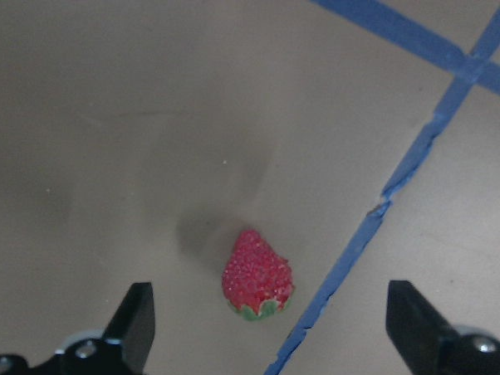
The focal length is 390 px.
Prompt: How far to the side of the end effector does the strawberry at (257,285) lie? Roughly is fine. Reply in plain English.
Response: 5 mm to the left.

